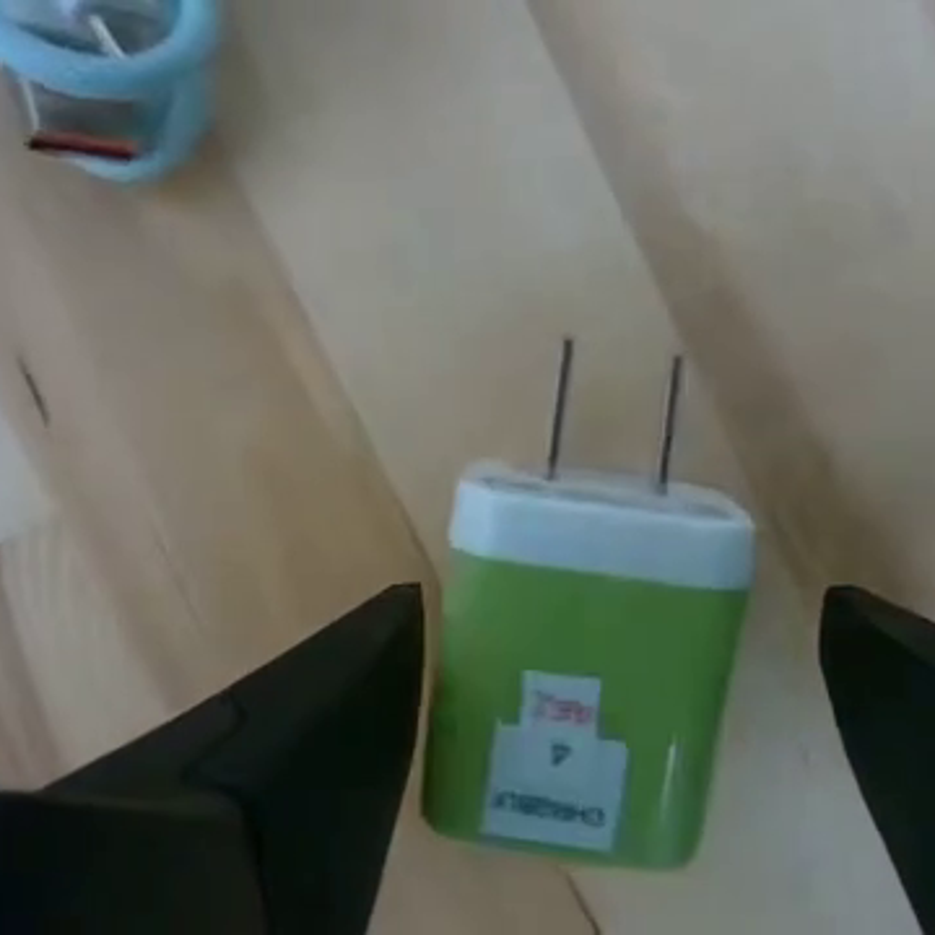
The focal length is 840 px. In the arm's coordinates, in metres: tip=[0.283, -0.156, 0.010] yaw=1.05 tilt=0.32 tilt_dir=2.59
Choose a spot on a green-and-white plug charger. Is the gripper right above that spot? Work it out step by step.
Green-and-white plug charger: pixel (583, 681)
Where the gripper would land: (628, 623)
Offset right in the picture: about -0.007 m
Offset up in the picture: about -0.003 m
Picture right, in the arm's axes = (cos(yaw), sin(yaw)) = (cos(1.05), sin(1.05)) = (0.498, 0.867)
Picture up, in the arm's axes = (-sin(yaw), cos(yaw)) = (-0.867, 0.498)
Move = offset right * picture right + offset up * picture up = -0.007 * (0.498, 0.867) + (-0.003) * (-0.867, 0.498) = (-0.001, -0.008) m
Goal = tip + move = (0.283, -0.156) + (-0.001, -0.008) = (0.282, -0.164) m
Distance to move = sqrt((-0.001)^2 + (-0.008)^2) = 0.008 m
Lined up (within 0.02 m)? 0.008 < 0.02, so yes
